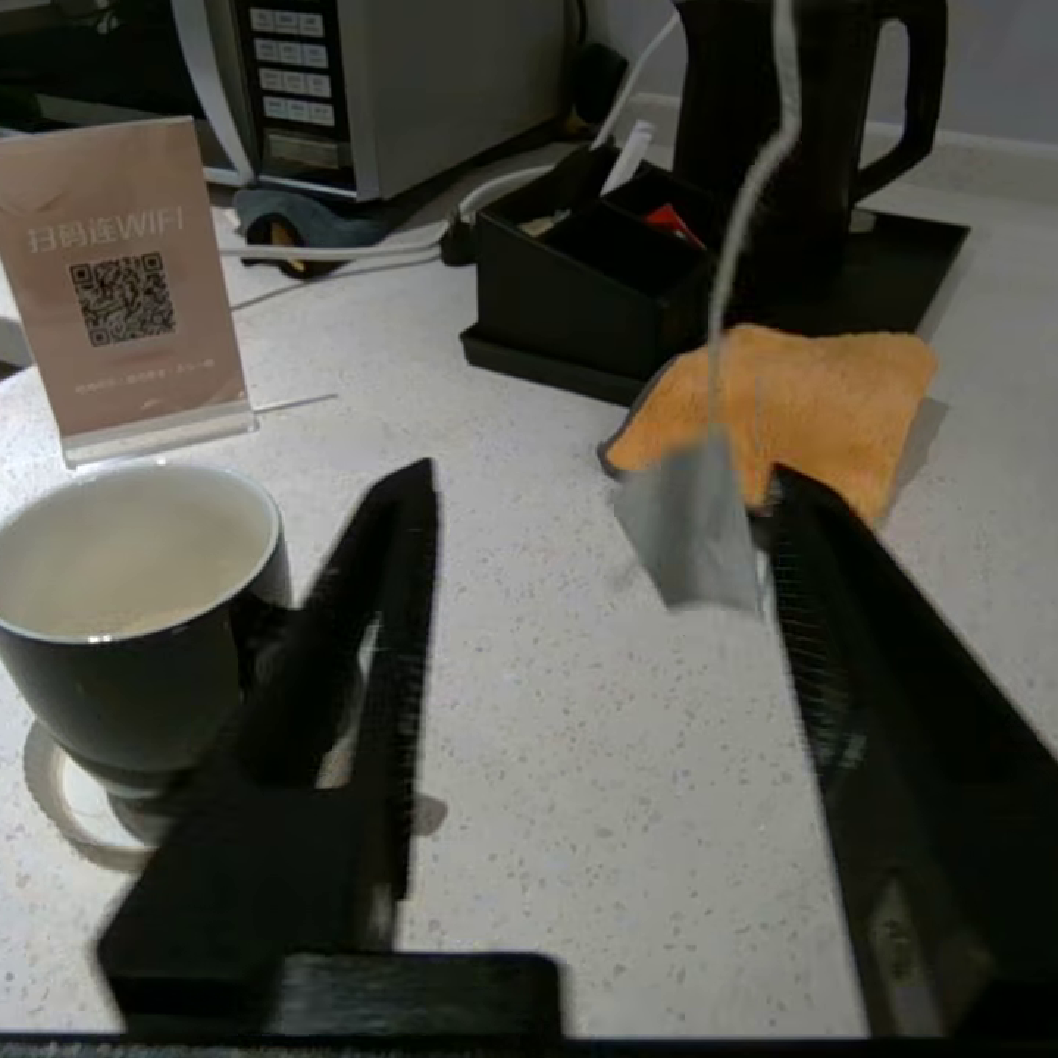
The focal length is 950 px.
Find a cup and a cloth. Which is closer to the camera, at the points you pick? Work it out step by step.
Cup: at (131, 575), depth: about 32.2 cm
Cloth: at (823, 394), depth: about 48.7 cm
Comparison: 32.2 < 48.7
Closer to the camera: cup
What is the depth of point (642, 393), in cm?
50.4
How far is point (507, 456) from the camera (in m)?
0.50
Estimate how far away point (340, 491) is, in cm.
47.6
